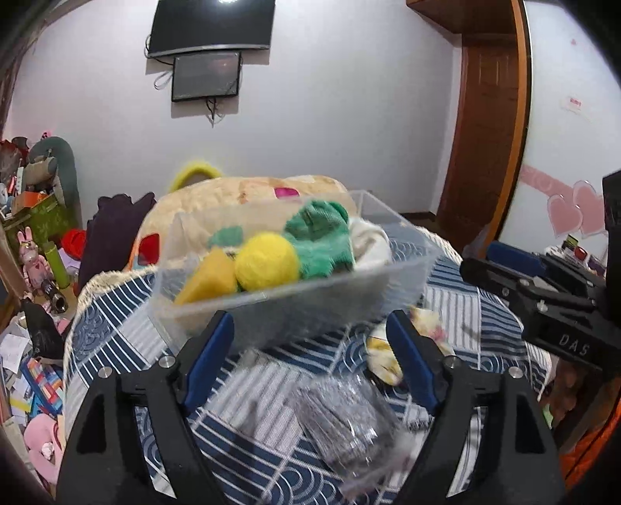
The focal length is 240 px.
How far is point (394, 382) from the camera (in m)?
0.156
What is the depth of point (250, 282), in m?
0.157
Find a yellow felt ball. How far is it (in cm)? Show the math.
Location: (266, 262)
Edges: (235, 267), (296, 253)
Apparent size = sqrt((296 - 235)**2 + (267 - 253)**2) = 63 px
Actual size ~ 4.5 cm
Distance = focal length * actual size / apparent size = 240 * 4.5 / 63 = 17.1 cm
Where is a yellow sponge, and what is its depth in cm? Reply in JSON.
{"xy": [212, 279], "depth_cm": 15.3}
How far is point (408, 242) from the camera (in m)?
0.247
